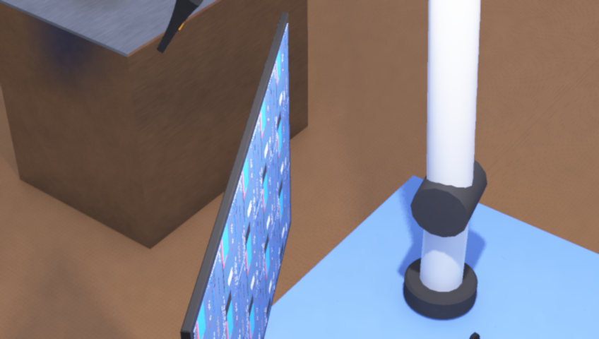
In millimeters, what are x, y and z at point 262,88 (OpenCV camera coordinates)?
(-38, -83, 1131)

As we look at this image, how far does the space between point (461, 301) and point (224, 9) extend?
3.970 feet

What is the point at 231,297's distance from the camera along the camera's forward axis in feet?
3.38

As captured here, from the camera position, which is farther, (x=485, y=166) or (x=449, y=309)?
(x=485, y=166)

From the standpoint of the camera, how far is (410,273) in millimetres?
1524

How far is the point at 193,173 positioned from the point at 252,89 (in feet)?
0.85

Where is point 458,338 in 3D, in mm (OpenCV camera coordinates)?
(213, 227, 1474)

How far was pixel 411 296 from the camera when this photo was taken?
1504mm

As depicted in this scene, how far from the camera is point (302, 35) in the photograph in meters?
2.81

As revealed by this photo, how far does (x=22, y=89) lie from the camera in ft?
8.51

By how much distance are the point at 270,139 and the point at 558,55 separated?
2265 millimetres

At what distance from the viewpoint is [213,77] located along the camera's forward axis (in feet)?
8.39

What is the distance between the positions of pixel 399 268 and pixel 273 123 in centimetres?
45.4

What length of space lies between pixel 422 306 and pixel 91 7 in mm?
1260

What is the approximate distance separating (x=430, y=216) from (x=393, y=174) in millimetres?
1428

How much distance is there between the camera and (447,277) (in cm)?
148.0

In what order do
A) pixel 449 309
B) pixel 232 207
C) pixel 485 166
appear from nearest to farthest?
pixel 232 207
pixel 449 309
pixel 485 166

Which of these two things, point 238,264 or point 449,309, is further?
point 449,309

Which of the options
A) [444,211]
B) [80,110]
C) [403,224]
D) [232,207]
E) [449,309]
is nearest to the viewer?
[232,207]

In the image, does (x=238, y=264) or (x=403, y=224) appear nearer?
(x=238, y=264)

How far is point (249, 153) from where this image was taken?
106.6 centimetres

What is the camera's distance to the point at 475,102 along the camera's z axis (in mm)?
1330

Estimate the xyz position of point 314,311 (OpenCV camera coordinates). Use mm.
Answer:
(21, 195, 1516)
